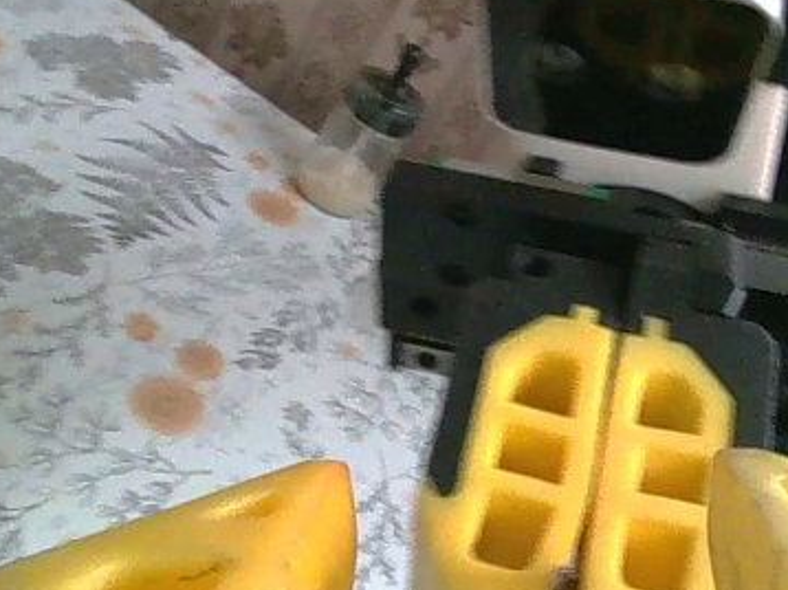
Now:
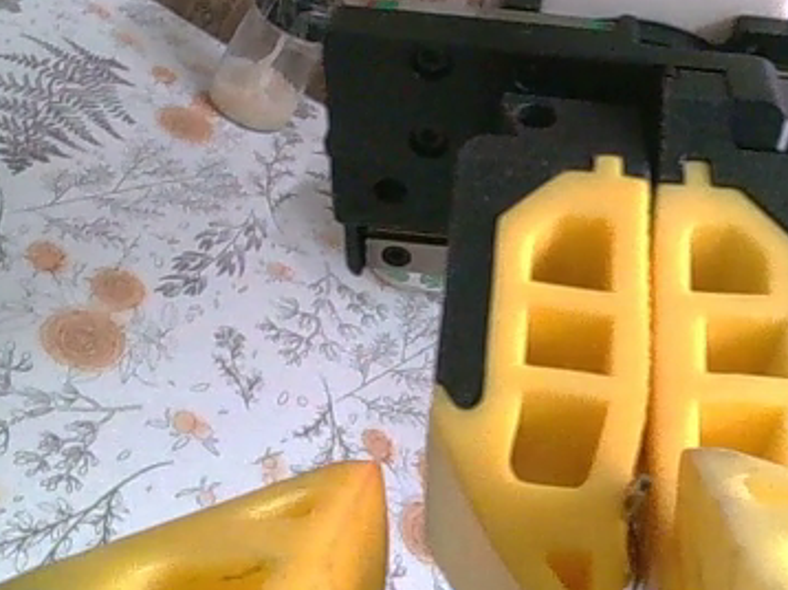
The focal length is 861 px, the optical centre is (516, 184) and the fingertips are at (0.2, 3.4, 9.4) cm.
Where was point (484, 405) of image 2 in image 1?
[457, 497]
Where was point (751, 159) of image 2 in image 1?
[702, 321]
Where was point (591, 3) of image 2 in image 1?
[603, 172]
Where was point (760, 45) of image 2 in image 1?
[736, 221]
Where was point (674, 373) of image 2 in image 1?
[611, 489]
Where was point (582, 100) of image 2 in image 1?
[575, 256]
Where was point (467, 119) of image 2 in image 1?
[484, 261]
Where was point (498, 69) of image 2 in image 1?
[512, 225]
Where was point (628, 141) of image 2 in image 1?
[604, 295]
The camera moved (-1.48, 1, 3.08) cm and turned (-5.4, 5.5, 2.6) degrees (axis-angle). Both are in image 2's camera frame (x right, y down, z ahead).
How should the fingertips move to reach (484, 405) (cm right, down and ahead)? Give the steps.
Match in image 1: (457, 497)
Lens distortion: small
Corrected for the turn = (457, 497) rotated by (5.4, -5.5, -2.6) degrees = (388, 415)
Disparity in x = 388 - 484 = -96 px
Pixels from centre = 388 - 516 = -128 px
Depth = (focal length * move right - pixels from centre * move ahead) / disparity = (861 * (-1.48) - (-128) * 3.08) / (-96) = (-1274.28 - (-394.24)) / (-96) = -880.04 / (-96) = 9.2 cm
Right of the camera = (x - centre x) * depth / focal length = (484 - 516) * 9.2 / 861 = -0.3 cm
Down from the camera = (y - centre y) * depth / focal length = (405 - 184) * 9.2 / 861 = 2.4 cm
From the fingertips = (right, down, depth) - fingertips = (-0.3, 2.4, 9.2) - (0.2, 3.4, 9.4) = (-0.5, -1.0, -0.2) cm
Would the fingertips close on that exact spot? maybe
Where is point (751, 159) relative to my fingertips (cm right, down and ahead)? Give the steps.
Match in image 1: (702, 321)
Lens distortion: small
Corrected for the turn = (702, 321) rotated by (5.4, -5.5, -2.6) degrees = (620, 231)
Disparity in x = 620 - 751 = -131 px
Pixels from centre = 620 - 516 = 104 px
Depth = (focal length * move right - pixels from centre * move ahead) / disparity = (861 * (-1.48) - 104 * 3.08) / (-131) = (-1274.28 - 320.32) / (-131) = -1594.6 / (-131) = 12.2 cm
Right of the camera = (x - centre x) * depth / focal length = (751 - 516) * 12.2 / 861 = 3.3 cm
Down from the camera = (y - centre y) * depth / focal length = (159 - 184) * 12.2 / 861 = -0.4 cm
From the fingertips = (right, down, depth) - fingertips = (3.3, -0.4, 12.2) - (0.2, 3.4, 9.4) = (3.1, -3.8, 2.8) cm
Would the fingertips close on that exact spot? no
